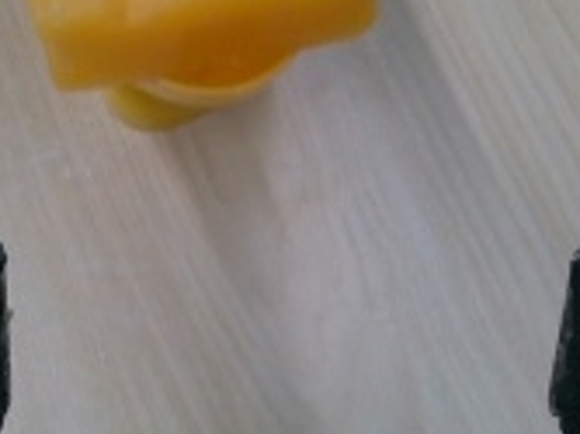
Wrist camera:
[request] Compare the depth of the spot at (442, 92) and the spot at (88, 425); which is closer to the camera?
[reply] the spot at (88, 425)
